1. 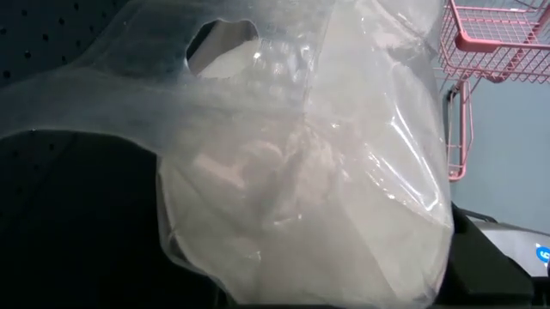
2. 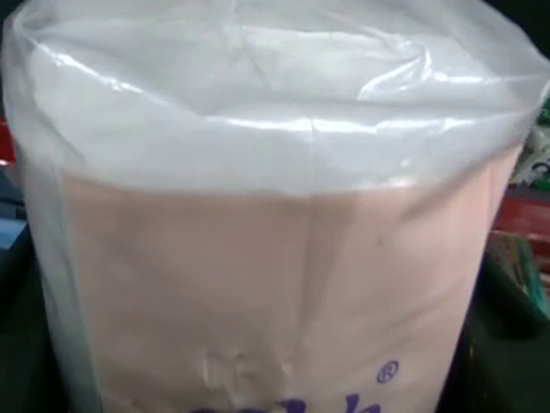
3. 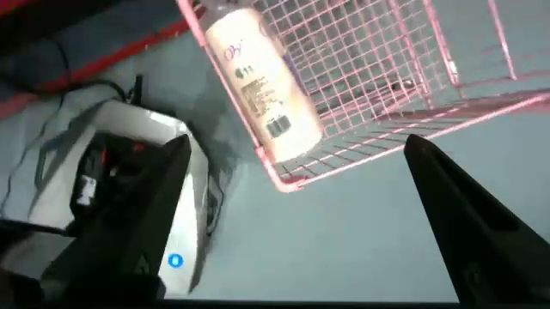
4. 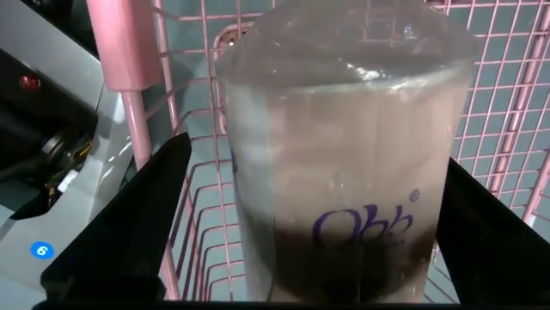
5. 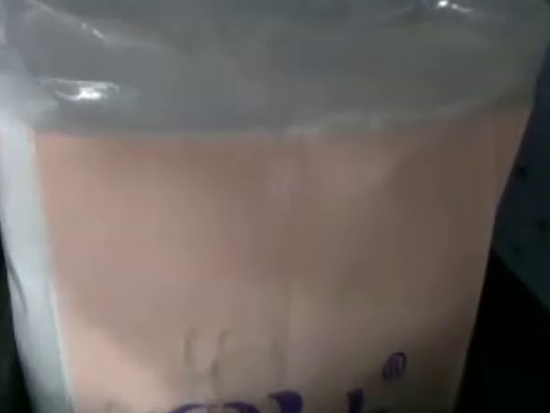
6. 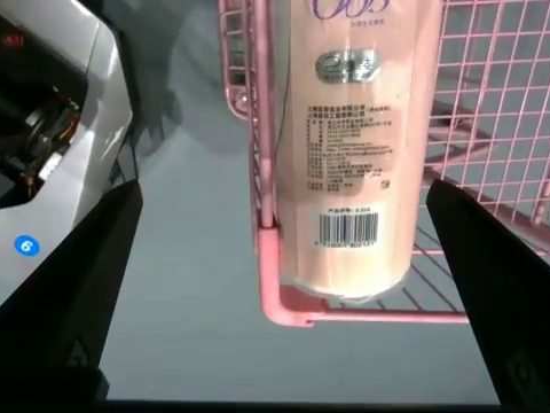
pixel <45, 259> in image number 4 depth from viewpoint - 66 cm
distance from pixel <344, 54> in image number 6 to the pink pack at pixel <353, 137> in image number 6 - 4 cm
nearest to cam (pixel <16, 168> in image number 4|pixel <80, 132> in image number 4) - Pixel <16, 168> in image number 4
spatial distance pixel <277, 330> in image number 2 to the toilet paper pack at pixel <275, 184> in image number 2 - 2 cm
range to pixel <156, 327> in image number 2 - 7 cm
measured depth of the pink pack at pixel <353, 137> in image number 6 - 17 cm
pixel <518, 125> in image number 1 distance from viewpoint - 126 cm
